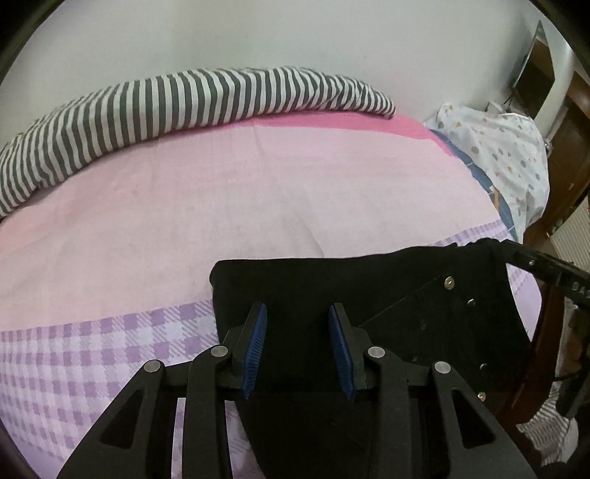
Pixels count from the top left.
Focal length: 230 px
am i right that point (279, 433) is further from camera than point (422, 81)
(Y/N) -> N
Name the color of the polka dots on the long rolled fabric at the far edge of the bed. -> It has black and white stripes, not dots.
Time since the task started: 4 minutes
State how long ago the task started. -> 4 minutes ago
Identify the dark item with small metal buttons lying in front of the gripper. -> It is a black piece of clothing.
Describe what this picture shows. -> A black gripper with blue-tipped fingers is over a black garment on a bed with pink and purple checked bedding, with a striped fabric roll along the wall.
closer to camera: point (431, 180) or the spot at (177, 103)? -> the spot at (177, 103)
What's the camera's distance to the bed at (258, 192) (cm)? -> 22cm
